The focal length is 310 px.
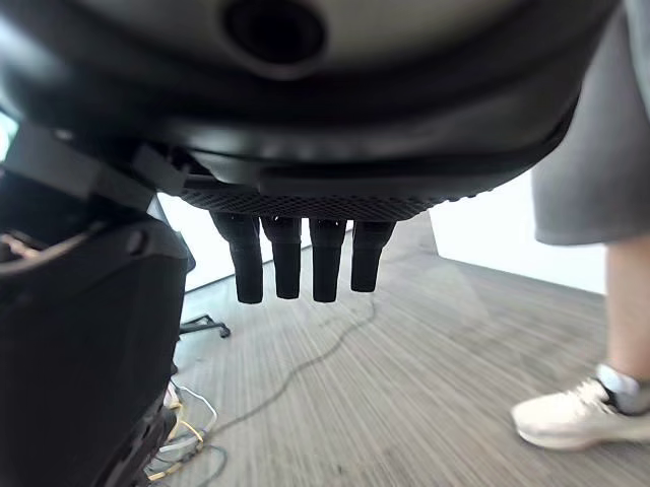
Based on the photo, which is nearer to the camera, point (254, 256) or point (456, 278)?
point (254, 256)

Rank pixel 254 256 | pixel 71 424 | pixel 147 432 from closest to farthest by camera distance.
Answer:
pixel 71 424 → pixel 147 432 → pixel 254 256

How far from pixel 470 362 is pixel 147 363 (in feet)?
3.296

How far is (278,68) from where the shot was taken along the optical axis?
0.154 feet

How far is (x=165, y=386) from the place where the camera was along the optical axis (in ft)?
0.292

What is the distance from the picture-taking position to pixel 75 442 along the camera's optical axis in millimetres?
66

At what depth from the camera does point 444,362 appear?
3.158 feet

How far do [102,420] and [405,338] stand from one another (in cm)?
120.3

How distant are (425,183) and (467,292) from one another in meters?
1.340

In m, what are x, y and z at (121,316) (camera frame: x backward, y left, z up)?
(-0.069, 0.046, -0.014)

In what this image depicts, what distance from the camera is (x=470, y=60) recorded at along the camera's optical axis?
4.6 centimetres

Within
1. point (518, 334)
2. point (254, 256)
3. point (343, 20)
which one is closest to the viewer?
point (343, 20)

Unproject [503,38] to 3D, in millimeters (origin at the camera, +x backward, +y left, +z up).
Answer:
(-44, -26, 31)

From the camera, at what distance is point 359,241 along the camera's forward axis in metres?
0.140

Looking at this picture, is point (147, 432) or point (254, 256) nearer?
point (147, 432)

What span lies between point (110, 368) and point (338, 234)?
9.2 cm

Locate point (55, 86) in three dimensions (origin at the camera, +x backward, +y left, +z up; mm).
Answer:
(-45, 40, 25)

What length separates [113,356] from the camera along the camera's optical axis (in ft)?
0.227

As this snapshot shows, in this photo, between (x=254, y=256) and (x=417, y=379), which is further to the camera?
(x=417, y=379)

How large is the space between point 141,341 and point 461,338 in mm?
1124

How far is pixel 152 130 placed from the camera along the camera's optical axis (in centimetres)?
5.4

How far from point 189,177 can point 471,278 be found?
144.0 centimetres

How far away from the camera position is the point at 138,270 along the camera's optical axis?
72 millimetres
